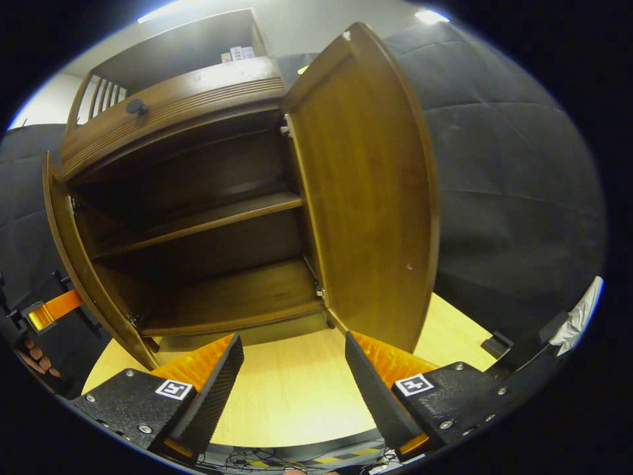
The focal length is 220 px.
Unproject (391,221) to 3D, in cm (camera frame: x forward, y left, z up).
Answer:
(17.6, -6.6, 1.6)

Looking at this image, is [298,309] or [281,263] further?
[281,263]

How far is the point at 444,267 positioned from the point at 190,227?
2.808ft

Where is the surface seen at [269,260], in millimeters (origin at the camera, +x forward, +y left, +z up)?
(762, 174, -99)

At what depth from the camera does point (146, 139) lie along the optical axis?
0.855 ft

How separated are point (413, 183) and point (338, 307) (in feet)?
1.108

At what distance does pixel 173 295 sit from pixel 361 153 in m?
0.771

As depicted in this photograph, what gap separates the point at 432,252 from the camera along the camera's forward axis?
0.139 m

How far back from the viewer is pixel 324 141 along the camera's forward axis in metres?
0.245

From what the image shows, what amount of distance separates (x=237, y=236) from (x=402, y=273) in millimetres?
632

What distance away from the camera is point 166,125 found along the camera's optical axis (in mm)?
261

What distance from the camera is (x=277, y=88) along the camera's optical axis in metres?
0.292

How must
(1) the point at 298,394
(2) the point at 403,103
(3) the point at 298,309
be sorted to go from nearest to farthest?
(2) the point at 403,103
(1) the point at 298,394
(3) the point at 298,309

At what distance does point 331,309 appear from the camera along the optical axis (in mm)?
450

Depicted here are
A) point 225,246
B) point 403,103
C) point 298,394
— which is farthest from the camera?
point 225,246

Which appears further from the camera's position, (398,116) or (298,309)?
(298,309)

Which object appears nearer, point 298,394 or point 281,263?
point 298,394

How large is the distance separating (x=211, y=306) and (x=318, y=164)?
0.526 meters

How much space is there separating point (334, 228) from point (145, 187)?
66.1cm

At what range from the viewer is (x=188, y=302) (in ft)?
1.830

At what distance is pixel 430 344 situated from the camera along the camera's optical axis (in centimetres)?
37.1

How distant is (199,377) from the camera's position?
7.3 cm

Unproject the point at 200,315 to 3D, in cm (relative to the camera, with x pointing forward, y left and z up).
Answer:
(49.1, 32.1, -25.1)
